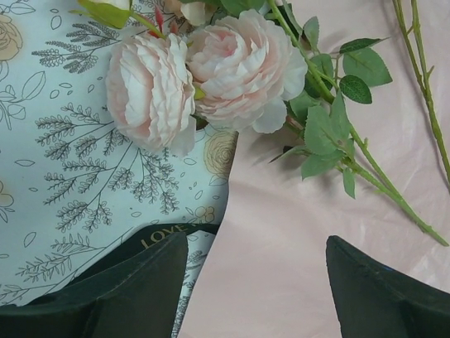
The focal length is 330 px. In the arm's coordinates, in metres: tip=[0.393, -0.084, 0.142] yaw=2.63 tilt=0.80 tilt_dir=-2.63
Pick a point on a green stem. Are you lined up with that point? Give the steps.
Green stem: at (141, 18)
Where the gripper would land if lowered vertically: (183, 194)
Error right in the picture ≈ -0.028 m
Error up in the picture ≈ 0.115 m
Picture right, in the arm's axes = (cos(yaw), sin(yaw)) = (cos(2.63), sin(2.63)) = (-0.872, 0.490)
Picture up, in the arm's axes = (-sin(yaw), cos(yaw)) = (-0.490, -0.872)
Move = error right × picture right + error up × picture up = -0.028 × (-0.872, 0.490) + 0.115 × (-0.490, -0.872) = (-0.032, -0.114) m
Goal = tip + move = (0.393, -0.084) + (-0.032, -0.114) = (0.361, -0.198) m
Length of the move = √((-0.032)² + (-0.114)²) = 0.118 m
Lined up (within 0.02 m)? 0.118 ≥ 0.02, so no
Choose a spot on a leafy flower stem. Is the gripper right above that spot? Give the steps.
Leafy flower stem: at (422, 74)
Where the gripper would land if lowered vertically: (183, 194)
Error right in the picture ≈ 0.259 m
Error up in the picture ≈ 0.108 m
Picture right, in the arm's axes = (cos(yaw), sin(yaw)) = (cos(2.63), sin(2.63)) = (-0.872, 0.490)
Picture up, in the arm's axes = (-sin(yaw), cos(yaw)) = (-0.490, -0.872)
Move = error right × picture right + error up × picture up = 0.259 × (-0.872, 0.490) + 0.108 × (-0.490, -0.872) = (-0.279, 0.033) m
Goal = tip + move = (0.393, -0.084) + (-0.279, 0.033) = (0.114, -0.051) m
Length of the move = √((-0.279)² + 0.033²) = 0.281 m
Lined up (within 0.02 m)? 0.281 ≥ 0.02, so no
